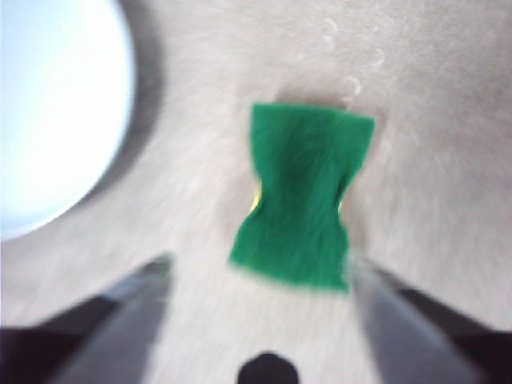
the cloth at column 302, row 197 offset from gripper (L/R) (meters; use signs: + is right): 0.02
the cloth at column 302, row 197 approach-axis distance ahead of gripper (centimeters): 6
